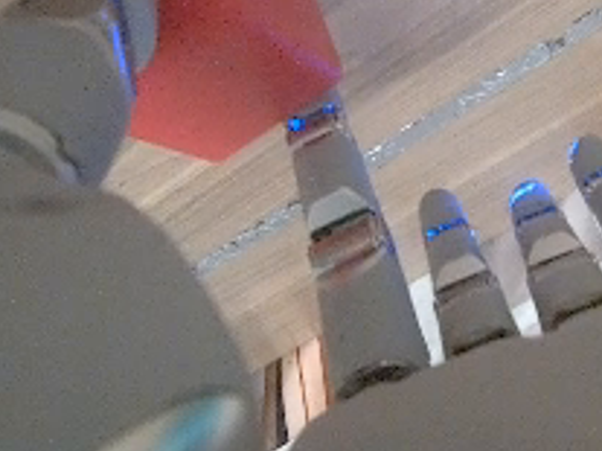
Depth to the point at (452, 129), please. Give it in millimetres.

Estimated at 301 millimetres.

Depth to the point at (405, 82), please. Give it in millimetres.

Estimated at 248 millimetres.

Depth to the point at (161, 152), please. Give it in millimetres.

Estimated at 240 millimetres.

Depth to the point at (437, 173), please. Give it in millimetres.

Estimated at 348 millimetres.

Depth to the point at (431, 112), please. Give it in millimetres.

Estimated at 278 millimetres.

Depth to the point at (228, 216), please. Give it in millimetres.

Estimated at 304 millimetres.

